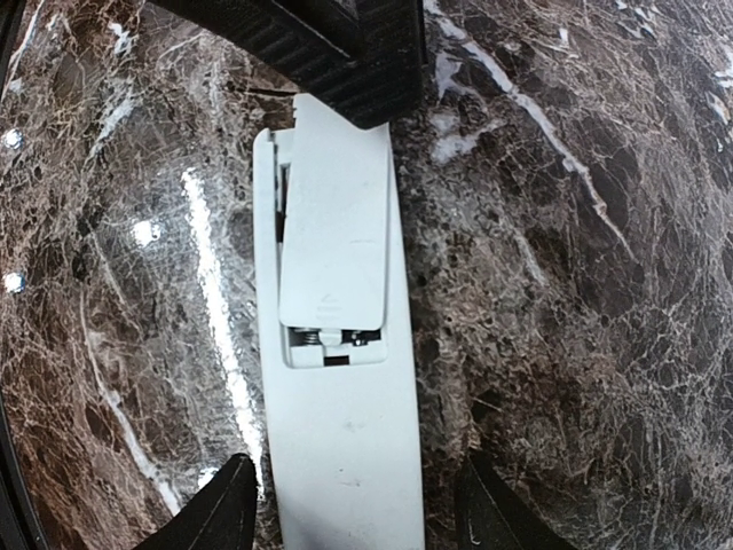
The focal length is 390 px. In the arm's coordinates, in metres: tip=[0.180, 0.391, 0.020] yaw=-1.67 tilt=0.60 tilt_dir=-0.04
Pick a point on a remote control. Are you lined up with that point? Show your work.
Remote control: at (345, 448)
Spot straight below the gripper: (357, 475)
Gap right in the image ≈ -0.002 m
Gap up in the image ≈ 0.011 m
Image right, in the arm's axes = (cos(yaw), sin(yaw)) = (cos(-1.67), sin(-1.67)) = (-0.099, -0.995)
Image up, in the arm's axes = (-sin(yaw), cos(yaw)) = (0.995, -0.099)
Move = gap right * image right + gap up * image up = -0.002 * (-0.099, -0.995) + 0.011 * (0.995, -0.099) = (0.011, 0.001) m
Goal = tip + move = (0.180, 0.391) + (0.011, 0.001) = (0.191, 0.392) m
Distance to move = sqrt(0.011^2 + 0.001^2) = 0.011 m
Lined up (within 0.02 m)? 0.011 < 0.02, so yes
